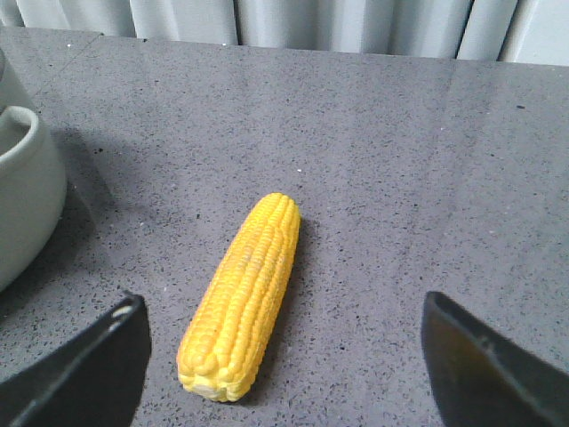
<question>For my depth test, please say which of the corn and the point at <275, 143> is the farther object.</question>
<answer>the point at <275, 143></answer>
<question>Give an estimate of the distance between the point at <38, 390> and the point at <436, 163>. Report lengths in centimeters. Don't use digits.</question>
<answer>forty-one centimetres</answer>
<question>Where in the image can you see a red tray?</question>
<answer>no red tray in this image</answer>
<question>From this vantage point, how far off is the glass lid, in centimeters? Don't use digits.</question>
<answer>no glass lid in this image</answer>
